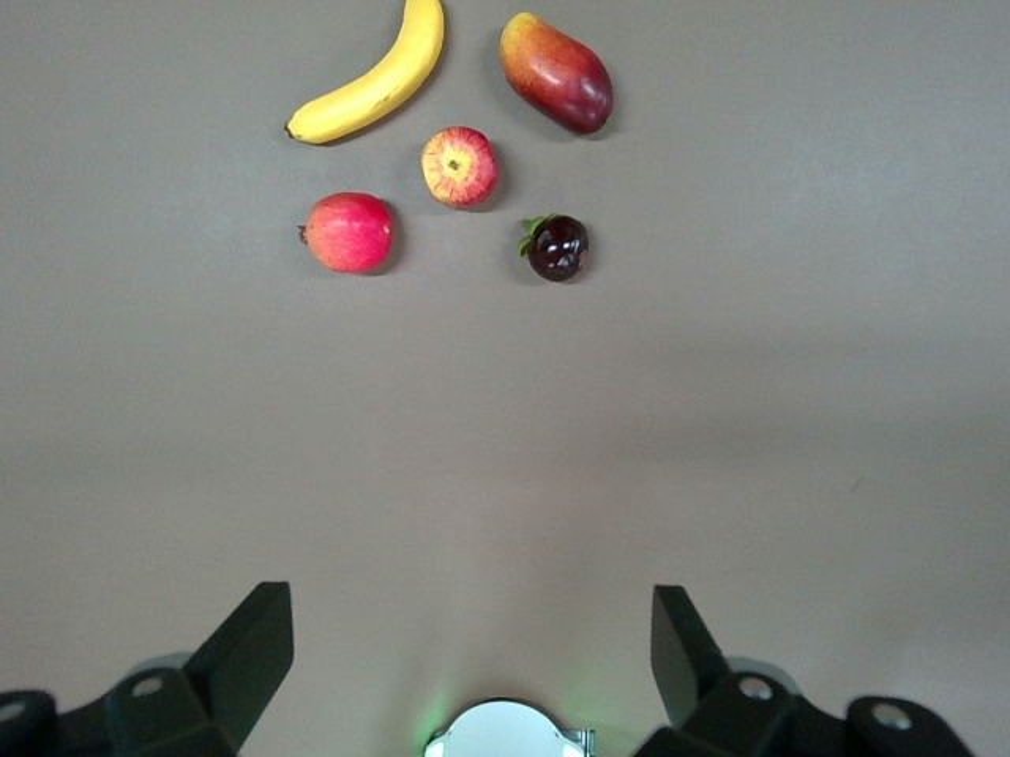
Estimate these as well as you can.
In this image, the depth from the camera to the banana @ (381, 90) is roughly 0.56 m.
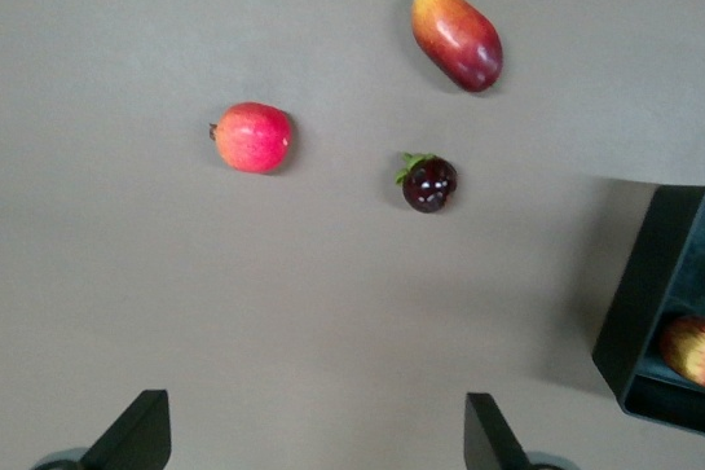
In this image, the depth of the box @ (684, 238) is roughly 0.47 m.
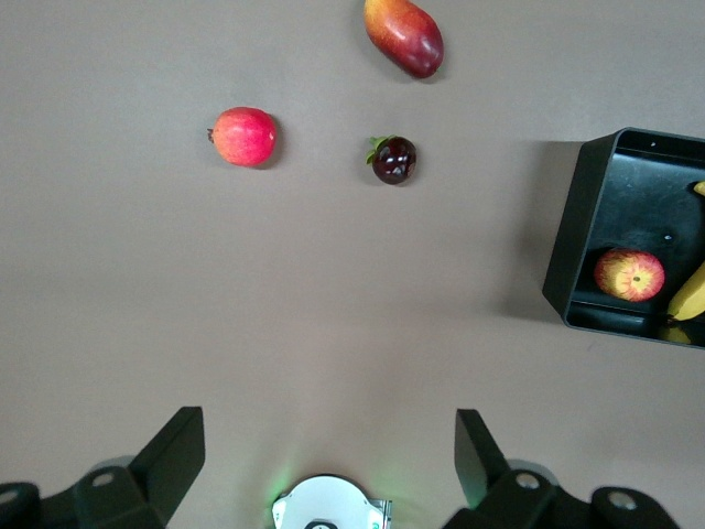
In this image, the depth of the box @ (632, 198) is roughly 0.59 m.
